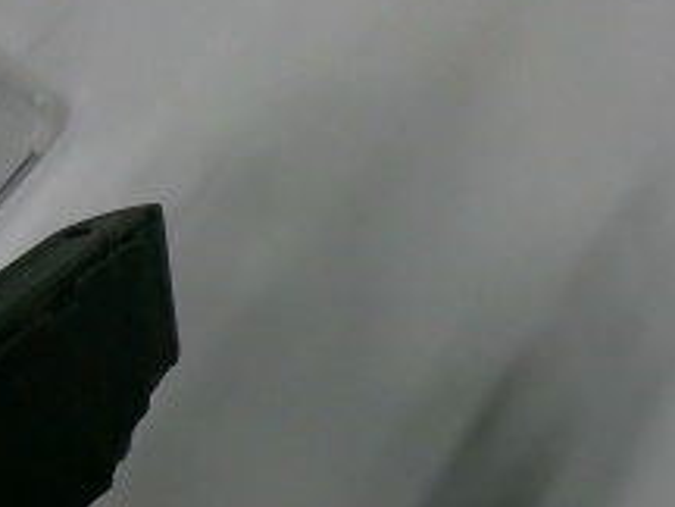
**If you stretched a string from the spot at pixel [204, 214] straight to the spot at pixel [323, 261], how long would it be? Give it in millimeters. No need to be exact.**
Around 32 millimeters.

**camera to the spot at pixel [460, 35] distance pls
Give it in millimeters. No need to be exact.**
Around 177 millimeters.

**What's the camera's distance to the spot at pixel [504, 48]? Give it in millimeters. No need to be exact.**
Around 175 millimeters.

**Give the 3D distance separating the spot at pixel [460, 35] and the spot at pixel [420, 183]. Give it in millimeters. No need to be exact.**
Around 43 millimeters.

**Say the depth of the spot at pixel [204, 214]. Give it in millimeters. No need to be exact.**
Around 177 millimeters.

**What's the depth of the spot at pixel [420, 183] in this frame? Give it in millimeters. No need to be exact.**
Around 171 millimeters.

**distance from camera to the spot at pixel [323, 261]? Give it in millimeters. No need to be exact.**
Around 170 millimeters.

**How far away does the spot at pixel [382, 480] sit from the point where this was shot? Give it in millimeters. No need to be exact.**
Around 158 millimeters.

